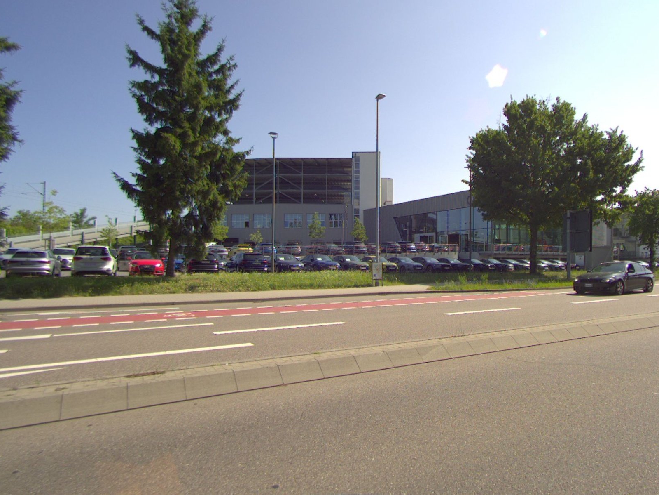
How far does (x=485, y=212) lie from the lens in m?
38.3

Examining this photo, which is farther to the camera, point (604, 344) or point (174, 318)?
point (174, 318)

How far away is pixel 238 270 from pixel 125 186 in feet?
22.1

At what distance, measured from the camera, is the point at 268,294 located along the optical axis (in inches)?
681

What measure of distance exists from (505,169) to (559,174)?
11.8 feet

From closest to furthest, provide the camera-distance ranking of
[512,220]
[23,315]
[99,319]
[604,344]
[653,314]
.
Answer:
[604,344] → [653,314] → [99,319] → [23,315] → [512,220]

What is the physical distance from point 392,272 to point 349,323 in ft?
59.4

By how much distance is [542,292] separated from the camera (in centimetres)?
1704

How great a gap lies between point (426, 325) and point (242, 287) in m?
12.2

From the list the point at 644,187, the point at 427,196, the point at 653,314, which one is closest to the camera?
the point at 653,314

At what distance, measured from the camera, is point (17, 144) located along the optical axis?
17.9 meters

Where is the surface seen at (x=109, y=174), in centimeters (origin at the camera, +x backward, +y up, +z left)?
(-1914, 318, 993)

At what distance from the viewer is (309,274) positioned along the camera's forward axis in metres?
22.1

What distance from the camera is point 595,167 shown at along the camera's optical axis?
91.0 feet

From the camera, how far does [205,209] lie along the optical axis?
19.1 m

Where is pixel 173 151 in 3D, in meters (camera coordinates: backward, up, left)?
(-17.31, 3.83, 6.43)

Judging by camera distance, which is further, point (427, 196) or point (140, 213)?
point (427, 196)

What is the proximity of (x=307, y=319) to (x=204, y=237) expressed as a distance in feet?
39.8

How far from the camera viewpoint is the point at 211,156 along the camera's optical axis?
718 inches

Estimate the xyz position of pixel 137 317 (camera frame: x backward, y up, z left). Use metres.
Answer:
(-10.39, -1.68, 4.74)

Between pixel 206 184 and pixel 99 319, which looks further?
pixel 206 184

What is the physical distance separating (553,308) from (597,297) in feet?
14.9

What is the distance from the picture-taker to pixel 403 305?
12.3 metres
